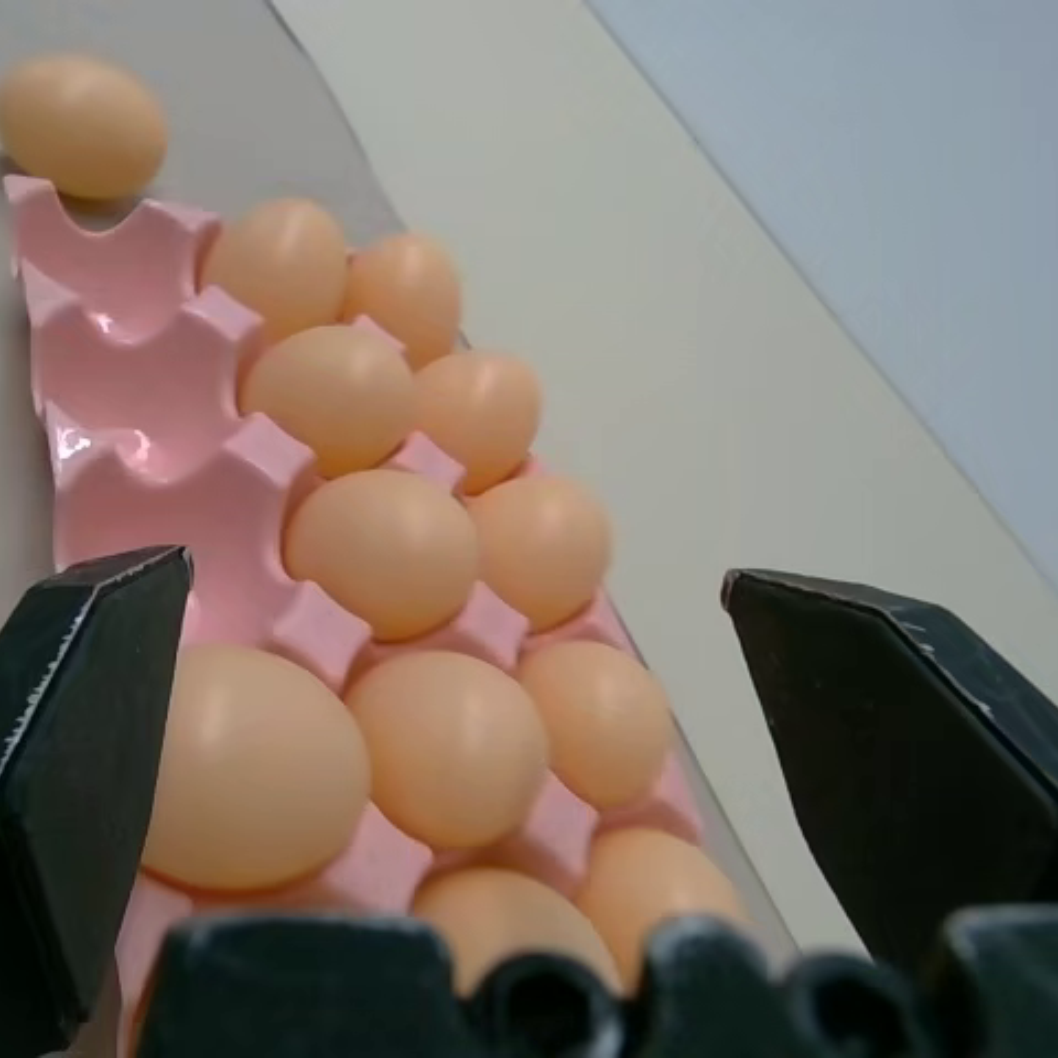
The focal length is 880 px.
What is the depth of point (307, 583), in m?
0.179
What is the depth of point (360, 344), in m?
0.218
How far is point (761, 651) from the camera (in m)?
0.096
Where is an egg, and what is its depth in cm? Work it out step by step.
Location: (250, 768)
Edges: (244, 890), (286, 660)
Apparent size = √((286 − 244)² + (890 − 660)²) = 234 px
True size ≈ 3.7 cm
Depth = focal length × true size ÷ apparent size = 880 × 3.7 ÷ 234 = 13.9 cm
